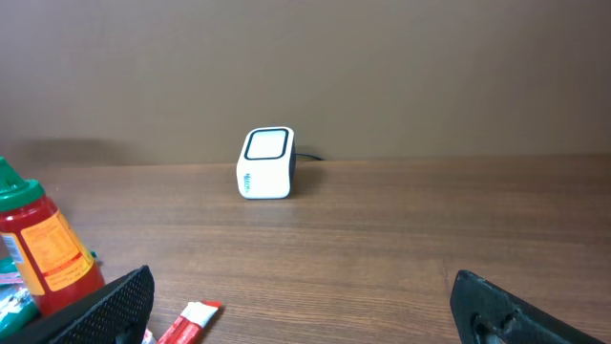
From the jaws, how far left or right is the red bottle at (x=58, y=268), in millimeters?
241 millimeters to the left, approximately.

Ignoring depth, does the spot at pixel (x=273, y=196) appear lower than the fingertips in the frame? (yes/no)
No.

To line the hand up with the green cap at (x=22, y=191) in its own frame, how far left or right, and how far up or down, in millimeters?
It's 254 millimeters to the left and 61 millimeters down.

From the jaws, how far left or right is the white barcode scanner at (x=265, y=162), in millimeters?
63 millimeters to the left, approximately.

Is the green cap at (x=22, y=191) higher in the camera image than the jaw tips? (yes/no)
Yes.

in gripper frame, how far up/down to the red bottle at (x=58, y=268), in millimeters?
Shift 141 millimeters down.

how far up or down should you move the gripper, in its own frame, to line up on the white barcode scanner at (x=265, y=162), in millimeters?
Shift 129 millimeters down.

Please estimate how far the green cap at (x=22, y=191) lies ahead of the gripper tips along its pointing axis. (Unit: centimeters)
17.0 centimeters in the pointing direction.

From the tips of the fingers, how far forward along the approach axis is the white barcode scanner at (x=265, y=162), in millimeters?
397 millimeters forward.

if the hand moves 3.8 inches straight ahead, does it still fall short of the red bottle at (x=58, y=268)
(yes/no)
yes

